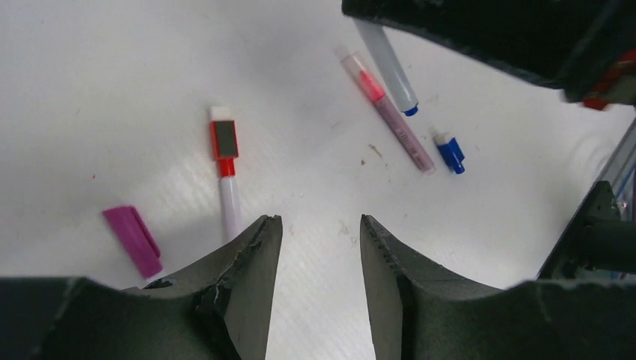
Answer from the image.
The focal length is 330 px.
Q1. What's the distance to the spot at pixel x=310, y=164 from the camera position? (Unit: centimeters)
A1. 23 cm

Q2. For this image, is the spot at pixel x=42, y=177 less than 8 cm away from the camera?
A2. Nope

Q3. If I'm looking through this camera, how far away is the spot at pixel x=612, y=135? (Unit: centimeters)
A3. 47 cm

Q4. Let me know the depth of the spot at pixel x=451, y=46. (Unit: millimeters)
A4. 123 mm

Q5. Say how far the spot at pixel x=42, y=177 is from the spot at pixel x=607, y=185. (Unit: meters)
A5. 0.61 m

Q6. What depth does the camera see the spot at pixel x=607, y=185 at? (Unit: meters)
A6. 0.45 m

